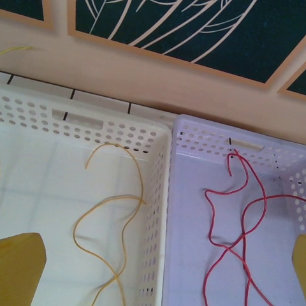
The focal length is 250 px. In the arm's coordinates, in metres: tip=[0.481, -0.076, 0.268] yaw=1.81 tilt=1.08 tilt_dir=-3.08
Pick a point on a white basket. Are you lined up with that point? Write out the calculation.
White basket: pixel (154, 137)
Going straight down, the gripper lands at: (99, 296)
Error right in the image ≈ 0.042 m
Error up in the image ≈ 0.195 m
Image right, in the arm's axes = (cos(yaw), sin(yaw)) = (cos(1.81), sin(1.81)) = (-0.237, 0.972)
Image up, in the arm's axes = (-sin(yaw), cos(yaw)) = (-0.972, -0.237)
Move = error right · image right + error up · image up = 0.042 · (-0.237, 0.972) + 0.195 · (-0.972, -0.237) = (-0.199, -0.005) m
Goal = tip + move = (0.481, -0.076) + (-0.199, -0.005) = (0.282, -0.081) m
Distance to move = √((-0.199)² + (-0.005)²) = 0.199 m
Lined up (within 0.02 m)? 0.199 ≥ 0.02, so no
